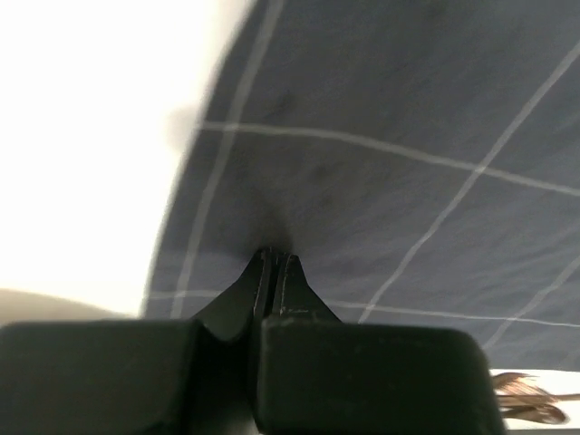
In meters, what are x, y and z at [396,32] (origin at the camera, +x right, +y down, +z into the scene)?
(0.028, -0.049, 0.092)

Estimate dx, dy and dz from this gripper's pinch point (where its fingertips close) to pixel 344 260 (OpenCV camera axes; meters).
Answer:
(0.030, 0.001, 0.008)

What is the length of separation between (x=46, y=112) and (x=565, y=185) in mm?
186

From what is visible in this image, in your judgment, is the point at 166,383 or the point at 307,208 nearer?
the point at 166,383

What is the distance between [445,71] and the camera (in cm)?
10.3

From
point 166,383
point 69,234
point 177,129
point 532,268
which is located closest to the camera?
point 166,383

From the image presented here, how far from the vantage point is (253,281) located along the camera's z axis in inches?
4.27

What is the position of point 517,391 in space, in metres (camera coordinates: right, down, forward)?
(0.203, 0.153, 0.315)

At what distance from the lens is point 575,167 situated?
136 mm

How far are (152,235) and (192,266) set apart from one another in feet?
0.069

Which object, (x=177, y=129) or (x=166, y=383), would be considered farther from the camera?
(x=177, y=129)

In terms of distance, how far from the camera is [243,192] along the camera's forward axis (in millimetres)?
122

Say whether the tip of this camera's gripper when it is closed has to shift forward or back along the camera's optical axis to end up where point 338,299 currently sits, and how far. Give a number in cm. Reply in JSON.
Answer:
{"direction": "forward", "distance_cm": 2.7}

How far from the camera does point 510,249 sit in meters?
0.167

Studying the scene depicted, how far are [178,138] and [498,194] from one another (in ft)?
0.405

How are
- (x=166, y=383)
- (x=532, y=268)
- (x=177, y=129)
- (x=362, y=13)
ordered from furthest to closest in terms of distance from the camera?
(x=532, y=268) → (x=177, y=129) → (x=362, y=13) → (x=166, y=383)

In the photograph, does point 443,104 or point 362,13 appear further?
point 443,104

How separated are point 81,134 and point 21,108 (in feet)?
0.051

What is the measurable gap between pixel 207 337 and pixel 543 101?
12.9 cm

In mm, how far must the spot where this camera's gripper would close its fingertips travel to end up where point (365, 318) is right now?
72

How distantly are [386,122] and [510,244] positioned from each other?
9.8cm

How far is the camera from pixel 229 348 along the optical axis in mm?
46

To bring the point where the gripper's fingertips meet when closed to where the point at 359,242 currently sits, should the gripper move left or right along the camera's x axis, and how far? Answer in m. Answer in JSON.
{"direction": "right", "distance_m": 0.035}

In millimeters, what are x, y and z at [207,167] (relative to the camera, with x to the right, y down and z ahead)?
(-26, -17, 114)

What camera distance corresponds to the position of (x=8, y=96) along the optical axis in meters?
0.095

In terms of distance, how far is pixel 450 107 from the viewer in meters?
0.112

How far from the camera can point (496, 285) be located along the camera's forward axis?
18.6 cm
